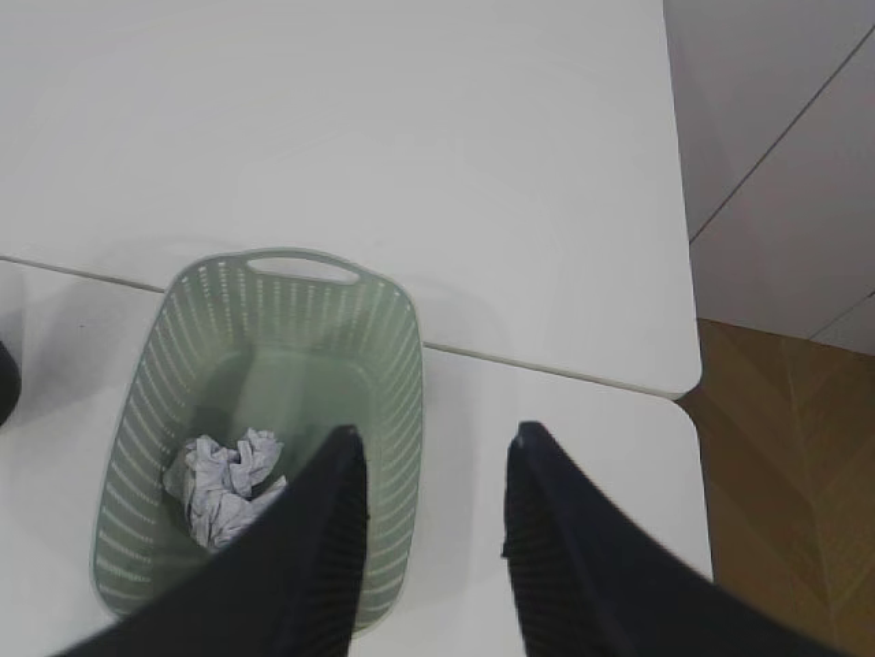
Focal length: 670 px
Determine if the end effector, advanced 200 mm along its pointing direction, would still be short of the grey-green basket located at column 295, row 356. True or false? true
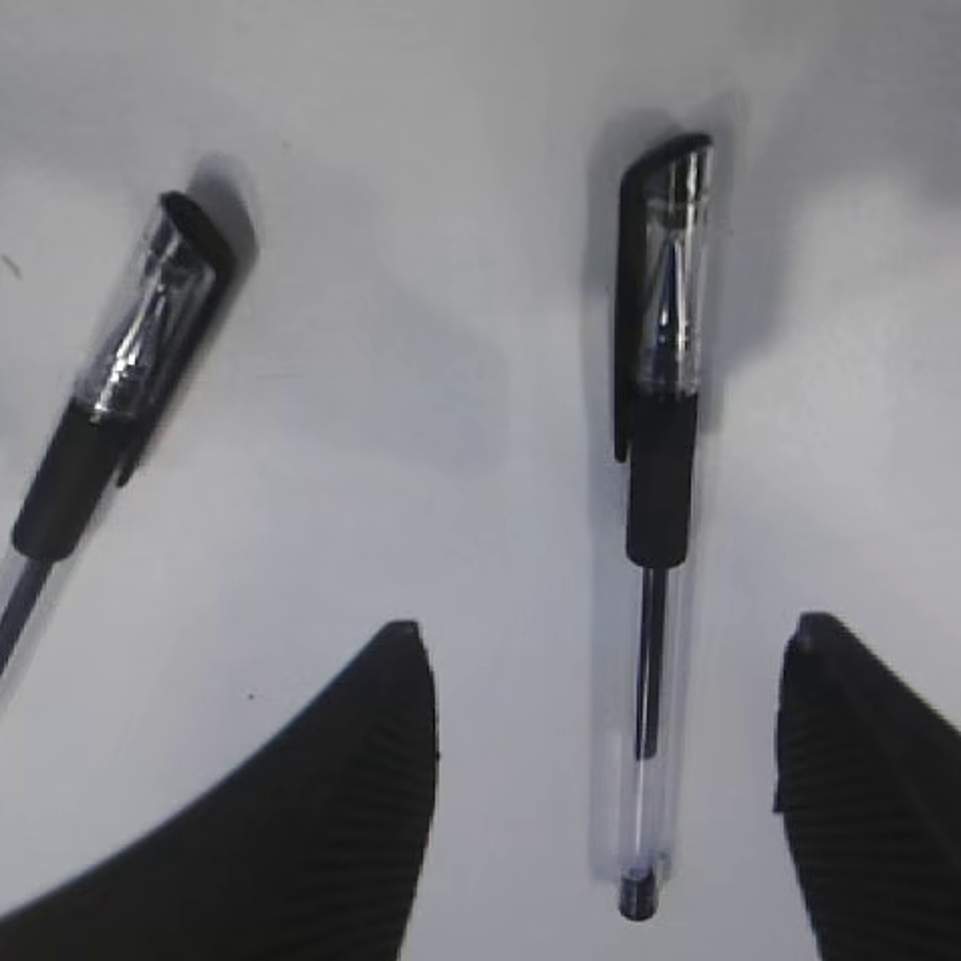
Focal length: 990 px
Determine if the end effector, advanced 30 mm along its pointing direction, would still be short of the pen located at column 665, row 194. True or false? true
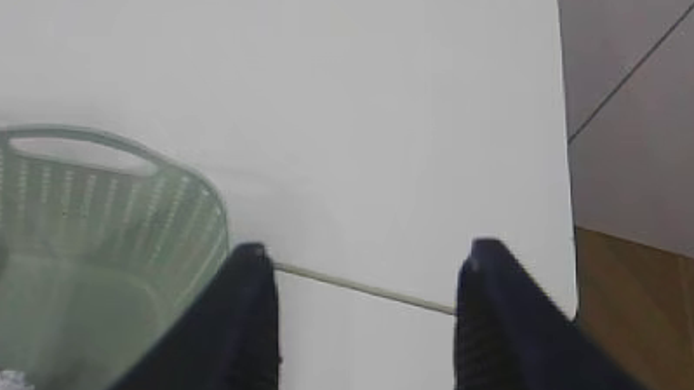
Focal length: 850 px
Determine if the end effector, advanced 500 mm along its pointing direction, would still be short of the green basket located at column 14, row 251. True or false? false
